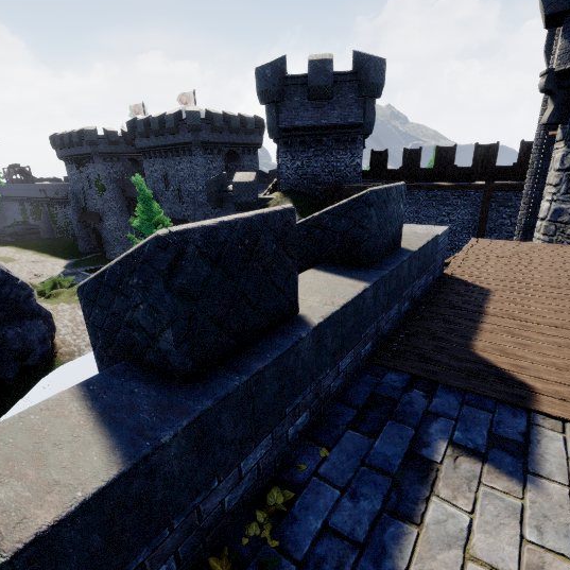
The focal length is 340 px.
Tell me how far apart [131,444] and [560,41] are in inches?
534

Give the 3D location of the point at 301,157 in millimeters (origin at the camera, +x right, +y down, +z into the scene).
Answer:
(1028, -7657, 20787)

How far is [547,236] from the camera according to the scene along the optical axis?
35.4 feet

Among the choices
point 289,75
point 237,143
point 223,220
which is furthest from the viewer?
point 237,143

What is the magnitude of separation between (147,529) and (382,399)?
2.55m

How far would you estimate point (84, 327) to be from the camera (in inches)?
925

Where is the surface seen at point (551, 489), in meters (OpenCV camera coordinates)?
(2.00, 1.54, 2.49)

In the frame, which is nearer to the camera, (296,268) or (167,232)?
(167,232)

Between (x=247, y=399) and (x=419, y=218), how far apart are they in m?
20.9

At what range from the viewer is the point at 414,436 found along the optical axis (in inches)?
121

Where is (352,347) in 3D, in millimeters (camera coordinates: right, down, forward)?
(745, 688, 3697)

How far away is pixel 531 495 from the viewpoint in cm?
245

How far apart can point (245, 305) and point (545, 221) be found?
12130mm

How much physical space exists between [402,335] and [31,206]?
287 feet

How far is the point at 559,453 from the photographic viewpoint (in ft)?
9.12

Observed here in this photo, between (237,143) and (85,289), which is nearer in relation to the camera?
(85,289)

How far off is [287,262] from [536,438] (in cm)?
270

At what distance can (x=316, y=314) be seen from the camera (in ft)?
10.2

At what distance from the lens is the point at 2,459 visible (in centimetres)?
164

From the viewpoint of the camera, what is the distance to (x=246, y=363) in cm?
238

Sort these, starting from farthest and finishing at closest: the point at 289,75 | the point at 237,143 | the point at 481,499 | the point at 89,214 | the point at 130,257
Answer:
the point at 89,214 > the point at 237,143 > the point at 289,75 > the point at 481,499 > the point at 130,257

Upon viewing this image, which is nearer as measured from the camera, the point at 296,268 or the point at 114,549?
the point at 114,549

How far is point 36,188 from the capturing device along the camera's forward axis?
65930mm
